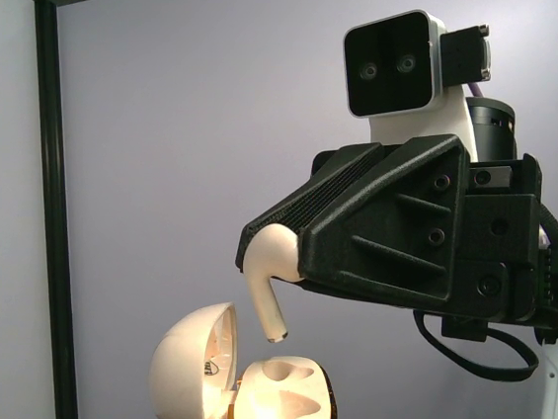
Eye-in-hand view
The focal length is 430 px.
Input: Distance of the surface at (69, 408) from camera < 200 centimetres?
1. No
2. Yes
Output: 2
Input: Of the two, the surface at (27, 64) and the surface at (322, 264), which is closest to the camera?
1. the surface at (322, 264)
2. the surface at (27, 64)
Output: 1
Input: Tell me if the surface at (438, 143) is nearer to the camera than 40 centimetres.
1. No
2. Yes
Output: 2
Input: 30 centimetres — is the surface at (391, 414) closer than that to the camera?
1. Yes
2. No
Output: 2
